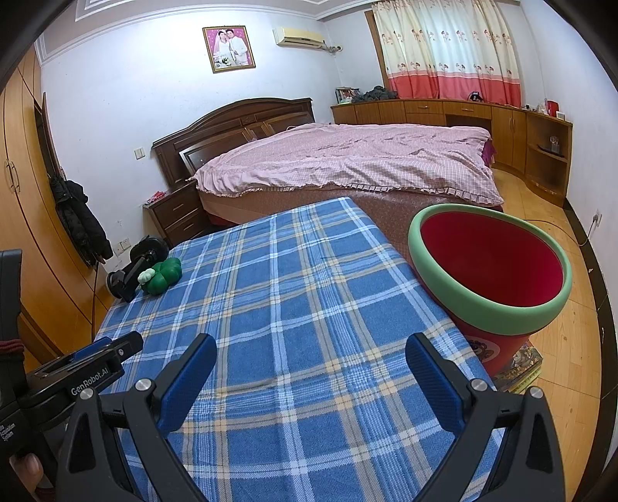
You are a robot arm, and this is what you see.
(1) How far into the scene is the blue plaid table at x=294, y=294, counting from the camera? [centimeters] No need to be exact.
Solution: 29
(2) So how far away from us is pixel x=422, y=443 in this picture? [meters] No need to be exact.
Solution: 0.12
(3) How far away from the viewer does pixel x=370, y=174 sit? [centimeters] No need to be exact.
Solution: 81
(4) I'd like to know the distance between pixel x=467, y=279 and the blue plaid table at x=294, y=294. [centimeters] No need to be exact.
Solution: 32
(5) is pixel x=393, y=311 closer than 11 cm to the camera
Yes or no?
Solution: no
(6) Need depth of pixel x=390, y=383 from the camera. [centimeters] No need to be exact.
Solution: 17
